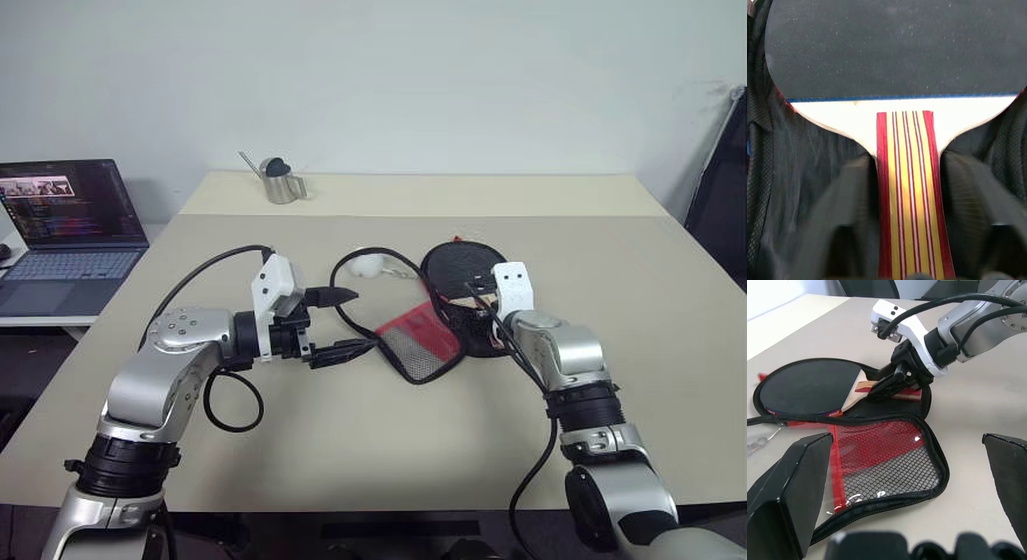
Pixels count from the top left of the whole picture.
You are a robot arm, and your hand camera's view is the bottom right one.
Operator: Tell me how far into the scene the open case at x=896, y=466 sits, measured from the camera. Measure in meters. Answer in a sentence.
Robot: The distance from the camera to the open case at x=896, y=466 is 0.248 m.
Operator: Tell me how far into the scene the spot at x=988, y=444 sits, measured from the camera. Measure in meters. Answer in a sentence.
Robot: The distance from the camera to the spot at x=988, y=444 is 0.101 m.
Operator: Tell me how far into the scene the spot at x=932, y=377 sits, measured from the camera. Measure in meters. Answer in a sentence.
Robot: The distance from the camera to the spot at x=932, y=377 is 0.301 m.
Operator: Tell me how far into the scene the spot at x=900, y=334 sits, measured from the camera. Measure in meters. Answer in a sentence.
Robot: The distance from the camera to the spot at x=900, y=334 is 0.282 m.
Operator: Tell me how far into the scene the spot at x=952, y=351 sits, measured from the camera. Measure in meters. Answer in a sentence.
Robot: The distance from the camera to the spot at x=952, y=351 is 0.265 m.
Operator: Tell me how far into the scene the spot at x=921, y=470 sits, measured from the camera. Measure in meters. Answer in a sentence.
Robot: The distance from the camera to the spot at x=921, y=470 is 0.244 m.
